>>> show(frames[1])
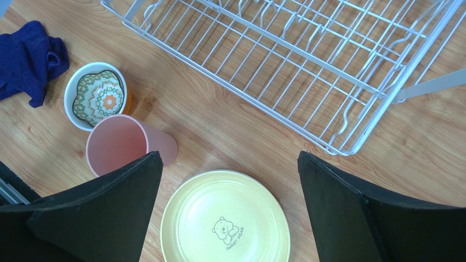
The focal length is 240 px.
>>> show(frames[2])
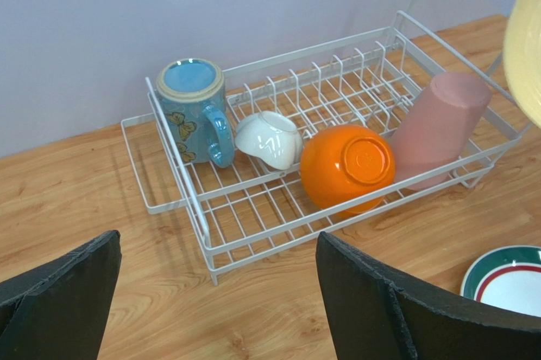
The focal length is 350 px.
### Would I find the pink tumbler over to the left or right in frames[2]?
Right

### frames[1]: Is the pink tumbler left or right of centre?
Left

